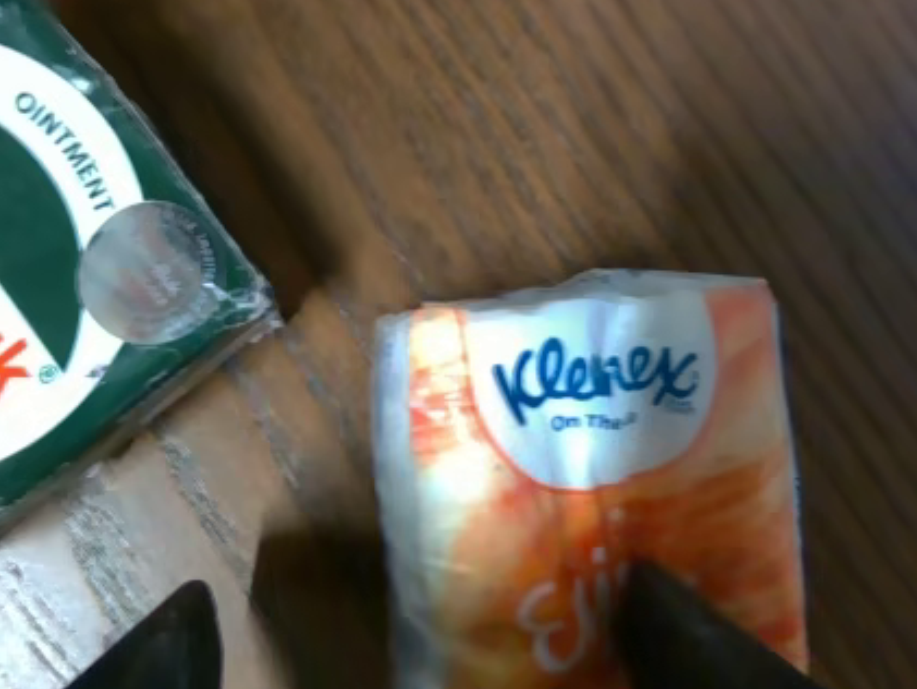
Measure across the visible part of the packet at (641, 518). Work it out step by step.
Physical size ≈ 5.1 cm
Edge pixels: (388, 540), (797, 506)
Size in pixels = sqrt((797 - 388)^2 + (540 - 506)^2) = 410 px
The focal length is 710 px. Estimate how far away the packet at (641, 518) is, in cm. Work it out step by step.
Depth = focal length * physical size / size in pixels = 710 * 5.1 / 410 = 8.8 cm
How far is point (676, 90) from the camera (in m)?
0.117
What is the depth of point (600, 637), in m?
0.083
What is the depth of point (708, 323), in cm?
8.5
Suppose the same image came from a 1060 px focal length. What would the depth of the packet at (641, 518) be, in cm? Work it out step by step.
Depth = focal length * physical size / size in pixels = 1060 * 5.1 / 410 = 13.2 cm
